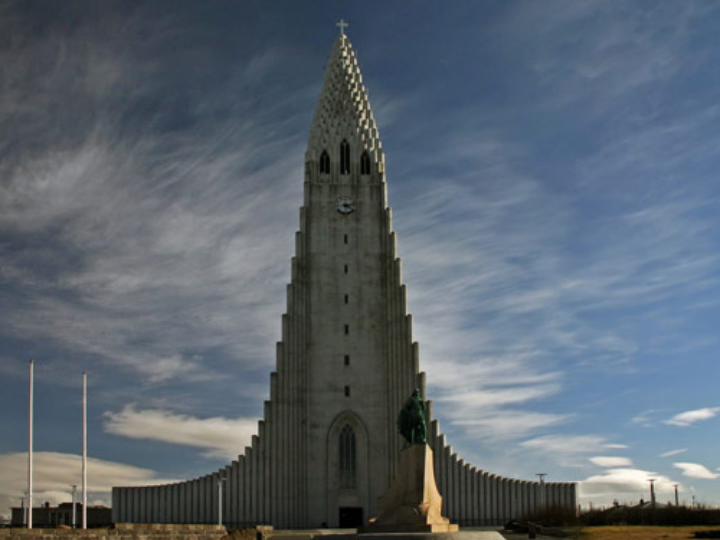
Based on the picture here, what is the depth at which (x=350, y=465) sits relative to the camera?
2283 inches

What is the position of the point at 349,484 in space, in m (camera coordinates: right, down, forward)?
(-0.65, 12.79, 57.59)

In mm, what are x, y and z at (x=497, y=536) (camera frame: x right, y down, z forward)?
(4613, 8941, 32537)

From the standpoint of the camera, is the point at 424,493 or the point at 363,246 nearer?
the point at 424,493

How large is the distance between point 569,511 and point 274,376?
18.9 meters

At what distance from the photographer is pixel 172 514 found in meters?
55.4

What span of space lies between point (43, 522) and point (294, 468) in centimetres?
2410

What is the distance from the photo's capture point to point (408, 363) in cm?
5888

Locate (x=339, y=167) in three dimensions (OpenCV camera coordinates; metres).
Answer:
(-1.37, -6.71, 63.36)

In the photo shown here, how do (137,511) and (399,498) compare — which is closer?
(399,498)

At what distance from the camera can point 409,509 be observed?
34480 mm

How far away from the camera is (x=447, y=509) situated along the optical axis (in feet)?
186

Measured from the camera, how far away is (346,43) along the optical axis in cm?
6812

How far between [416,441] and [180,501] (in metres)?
23.9

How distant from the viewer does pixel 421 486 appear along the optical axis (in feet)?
115

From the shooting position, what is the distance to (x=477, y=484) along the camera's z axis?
57.3 meters

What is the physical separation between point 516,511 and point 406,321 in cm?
1295

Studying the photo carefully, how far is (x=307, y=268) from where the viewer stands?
199 ft

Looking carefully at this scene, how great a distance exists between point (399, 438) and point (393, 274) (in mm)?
10226

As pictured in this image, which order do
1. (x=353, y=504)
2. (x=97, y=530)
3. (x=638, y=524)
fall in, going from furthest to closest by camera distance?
(x=353, y=504)
(x=638, y=524)
(x=97, y=530)

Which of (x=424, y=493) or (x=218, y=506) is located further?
(x=218, y=506)

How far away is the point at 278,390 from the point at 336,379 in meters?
3.57

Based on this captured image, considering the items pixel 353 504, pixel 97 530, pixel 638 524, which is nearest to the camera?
pixel 97 530
